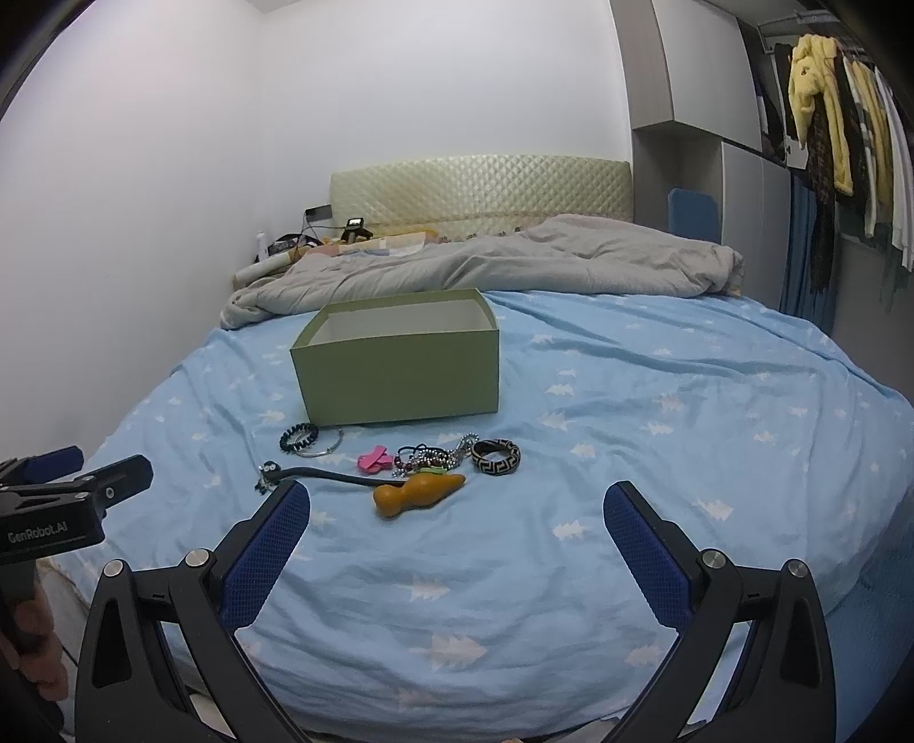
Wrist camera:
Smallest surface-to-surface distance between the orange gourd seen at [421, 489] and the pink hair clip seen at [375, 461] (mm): 50
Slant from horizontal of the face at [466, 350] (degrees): 88
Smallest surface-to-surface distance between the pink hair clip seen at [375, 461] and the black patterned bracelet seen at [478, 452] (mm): 80
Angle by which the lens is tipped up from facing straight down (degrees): 63
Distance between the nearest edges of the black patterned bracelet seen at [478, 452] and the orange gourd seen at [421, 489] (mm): 21
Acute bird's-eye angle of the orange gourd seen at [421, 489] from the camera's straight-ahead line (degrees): 67
